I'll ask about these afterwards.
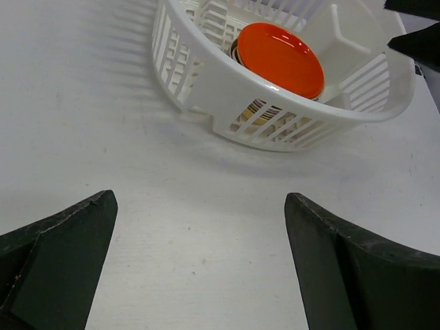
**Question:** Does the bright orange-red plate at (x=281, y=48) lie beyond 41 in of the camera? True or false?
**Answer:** False

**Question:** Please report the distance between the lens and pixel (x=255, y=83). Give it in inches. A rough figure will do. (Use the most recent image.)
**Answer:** 13

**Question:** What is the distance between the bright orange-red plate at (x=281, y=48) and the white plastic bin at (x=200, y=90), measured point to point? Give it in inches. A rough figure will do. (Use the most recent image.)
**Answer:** 7

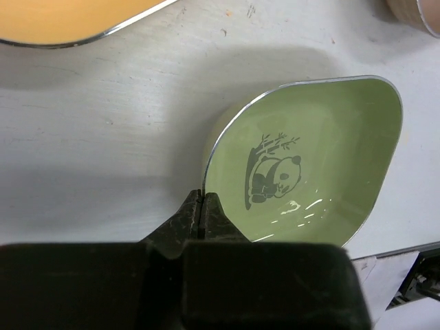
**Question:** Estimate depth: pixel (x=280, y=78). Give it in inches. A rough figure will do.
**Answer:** 7

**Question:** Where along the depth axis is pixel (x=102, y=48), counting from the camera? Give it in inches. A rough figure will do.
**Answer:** 5

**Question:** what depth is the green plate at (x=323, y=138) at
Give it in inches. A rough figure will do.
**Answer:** 8

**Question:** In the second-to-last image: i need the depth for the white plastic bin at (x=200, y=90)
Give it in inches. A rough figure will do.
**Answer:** 15

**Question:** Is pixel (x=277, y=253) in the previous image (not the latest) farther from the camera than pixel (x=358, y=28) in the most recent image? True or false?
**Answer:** True

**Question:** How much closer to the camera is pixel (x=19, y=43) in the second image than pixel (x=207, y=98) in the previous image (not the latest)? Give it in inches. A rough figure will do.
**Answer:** 12

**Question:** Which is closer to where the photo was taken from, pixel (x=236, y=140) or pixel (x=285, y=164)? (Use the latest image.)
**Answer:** pixel (x=236, y=140)

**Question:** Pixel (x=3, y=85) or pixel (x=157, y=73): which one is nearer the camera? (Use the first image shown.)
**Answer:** pixel (x=3, y=85)

